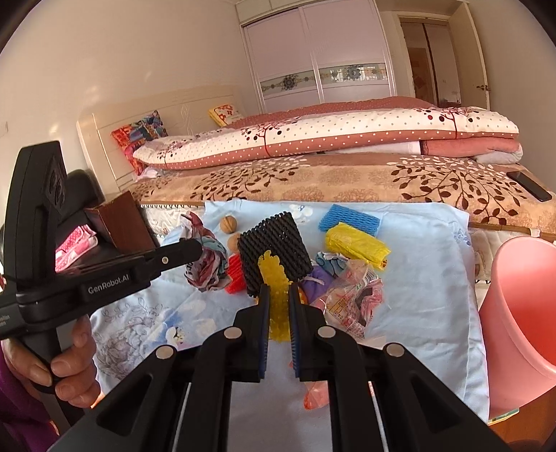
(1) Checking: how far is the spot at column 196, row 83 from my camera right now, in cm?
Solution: I'd say 170 cm.
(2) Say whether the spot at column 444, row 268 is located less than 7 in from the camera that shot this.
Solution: no
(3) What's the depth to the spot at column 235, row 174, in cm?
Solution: Looks like 70 cm.
